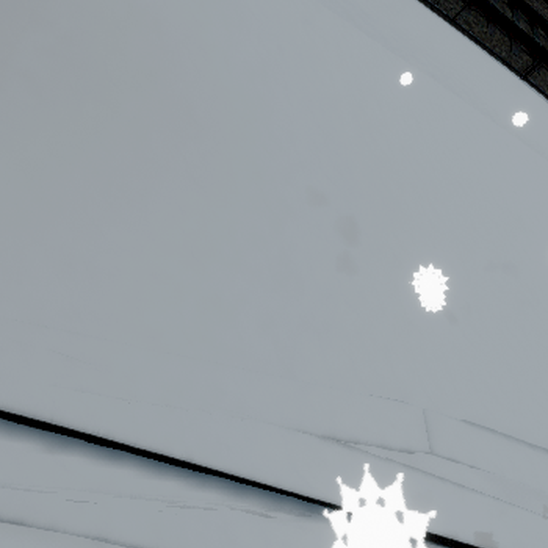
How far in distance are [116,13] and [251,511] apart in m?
3.75

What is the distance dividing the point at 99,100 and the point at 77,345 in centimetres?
183

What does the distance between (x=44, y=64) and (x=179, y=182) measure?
3.73 feet

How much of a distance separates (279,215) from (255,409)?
5.31 feet

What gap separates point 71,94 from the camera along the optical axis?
10.7 feet

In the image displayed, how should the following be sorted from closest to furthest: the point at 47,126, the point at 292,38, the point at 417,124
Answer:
the point at 47,126 < the point at 292,38 < the point at 417,124

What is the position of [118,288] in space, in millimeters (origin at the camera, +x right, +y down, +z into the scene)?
(-862, 87, 2680)

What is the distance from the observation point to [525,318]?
522 centimetres

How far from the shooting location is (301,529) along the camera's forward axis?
278 cm

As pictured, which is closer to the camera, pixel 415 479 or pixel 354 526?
pixel 354 526

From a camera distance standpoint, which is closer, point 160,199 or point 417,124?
point 160,199

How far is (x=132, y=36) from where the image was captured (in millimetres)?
3962

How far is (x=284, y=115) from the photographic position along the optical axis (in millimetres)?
4623

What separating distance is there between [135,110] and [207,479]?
251 cm

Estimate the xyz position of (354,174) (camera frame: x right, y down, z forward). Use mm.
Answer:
(700, -871, 4787)

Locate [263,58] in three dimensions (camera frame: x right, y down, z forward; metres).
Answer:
(-0.13, -1.98, 4.93)

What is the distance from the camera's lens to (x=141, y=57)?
12.8ft

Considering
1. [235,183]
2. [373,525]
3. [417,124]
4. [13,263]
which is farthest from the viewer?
[417,124]

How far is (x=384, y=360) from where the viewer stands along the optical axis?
367 centimetres

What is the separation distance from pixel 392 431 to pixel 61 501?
2089mm

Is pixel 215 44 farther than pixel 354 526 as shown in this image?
Yes

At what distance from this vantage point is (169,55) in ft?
13.5

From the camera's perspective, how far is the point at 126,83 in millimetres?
3630
